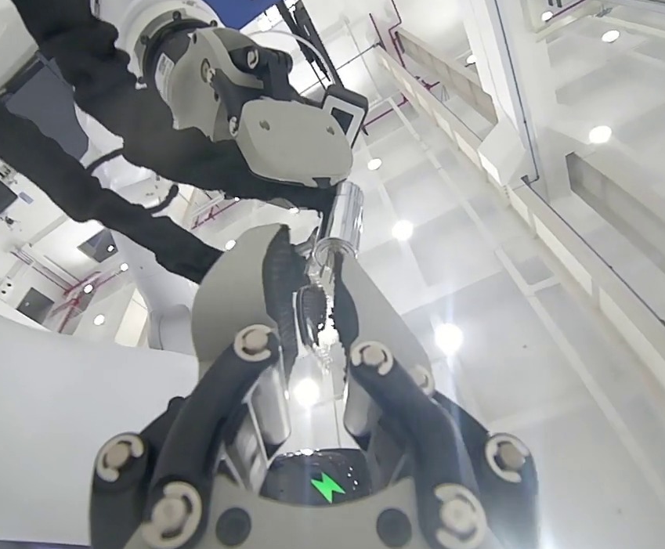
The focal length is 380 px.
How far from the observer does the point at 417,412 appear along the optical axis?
0.08 m

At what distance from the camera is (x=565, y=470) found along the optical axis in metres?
3.39

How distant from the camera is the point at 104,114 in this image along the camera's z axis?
0.458 feet

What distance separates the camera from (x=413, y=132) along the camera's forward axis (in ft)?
21.69

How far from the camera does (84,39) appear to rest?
0.13 metres

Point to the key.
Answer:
(314, 308)

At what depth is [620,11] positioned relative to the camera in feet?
15.87

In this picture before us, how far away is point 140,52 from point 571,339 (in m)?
4.81

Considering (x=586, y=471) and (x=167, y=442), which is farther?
(x=586, y=471)

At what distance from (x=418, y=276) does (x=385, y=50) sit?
171.47 inches

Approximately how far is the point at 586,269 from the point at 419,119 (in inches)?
160.01

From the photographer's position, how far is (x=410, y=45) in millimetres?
6717

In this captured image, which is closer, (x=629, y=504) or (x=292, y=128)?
(x=292, y=128)

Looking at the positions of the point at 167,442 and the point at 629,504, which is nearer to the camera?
the point at 167,442

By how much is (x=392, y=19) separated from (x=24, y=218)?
6586mm

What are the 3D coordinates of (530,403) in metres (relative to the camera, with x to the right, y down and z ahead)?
(2.062, 1.344, 3.943)

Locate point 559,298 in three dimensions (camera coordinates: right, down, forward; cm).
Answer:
(268.7, 28.7, 446.5)

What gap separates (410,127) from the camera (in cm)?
668.3
